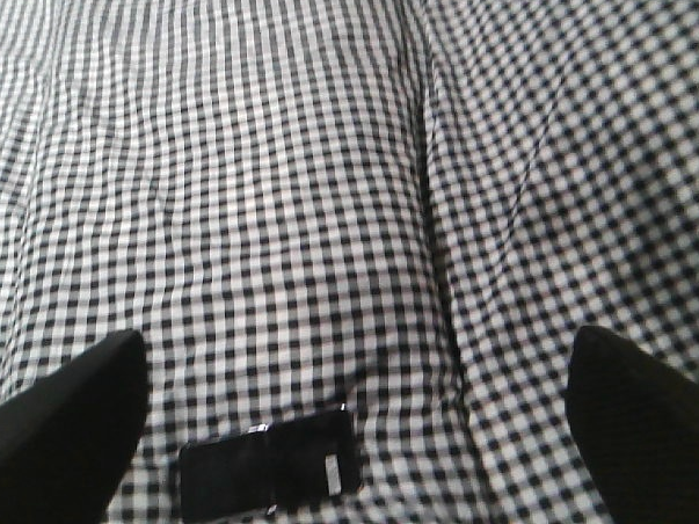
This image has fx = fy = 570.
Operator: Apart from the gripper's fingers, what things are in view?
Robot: A checked cloth and a flat black rectangular object
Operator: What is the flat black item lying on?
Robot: Black and white checked fabric
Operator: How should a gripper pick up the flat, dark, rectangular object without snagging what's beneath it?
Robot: Grip it gently by its opposite edges, without pinching the cloth
Operator: Please give the three-axis offset from the jaws to the point at (267, 474). Report lengths in millimeters.
Robot: 81 millimeters to the left, then 305 millimeters down, then 283 millimeters forward
